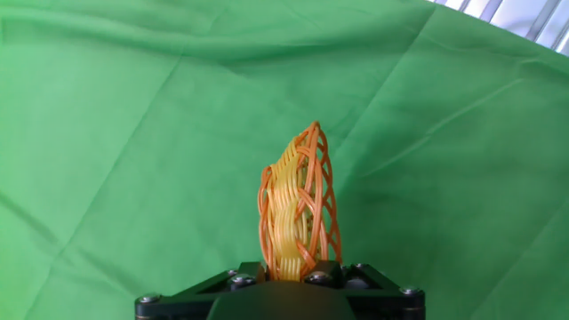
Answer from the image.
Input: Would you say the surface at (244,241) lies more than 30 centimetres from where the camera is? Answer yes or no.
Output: yes
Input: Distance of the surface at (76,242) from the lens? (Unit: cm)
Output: about 42.6 centimetres
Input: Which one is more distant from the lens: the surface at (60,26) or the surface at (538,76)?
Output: the surface at (60,26)
